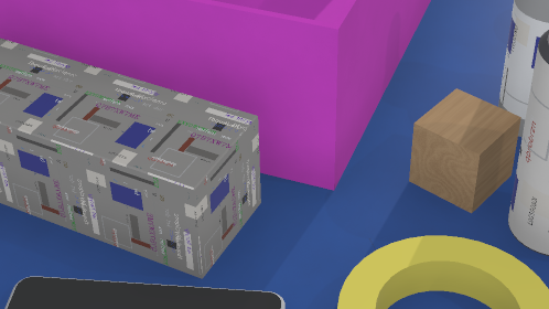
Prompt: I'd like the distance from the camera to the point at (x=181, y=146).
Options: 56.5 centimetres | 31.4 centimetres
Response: 56.5 centimetres

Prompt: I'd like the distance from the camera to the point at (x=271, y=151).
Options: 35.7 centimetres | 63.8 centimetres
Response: 63.8 centimetres

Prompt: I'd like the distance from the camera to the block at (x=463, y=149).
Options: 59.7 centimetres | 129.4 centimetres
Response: 59.7 centimetres

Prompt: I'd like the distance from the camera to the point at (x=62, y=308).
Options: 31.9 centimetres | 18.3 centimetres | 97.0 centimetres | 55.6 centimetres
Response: 55.6 centimetres

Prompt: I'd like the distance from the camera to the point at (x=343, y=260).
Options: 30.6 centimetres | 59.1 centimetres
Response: 59.1 centimetres

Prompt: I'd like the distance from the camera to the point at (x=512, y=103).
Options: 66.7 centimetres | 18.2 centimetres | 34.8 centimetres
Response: 66.7 centimetres

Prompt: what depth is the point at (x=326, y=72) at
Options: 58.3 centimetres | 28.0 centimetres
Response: 58.3 centimetres

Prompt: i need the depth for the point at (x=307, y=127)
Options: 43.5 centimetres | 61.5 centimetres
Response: 61.5 centimetres

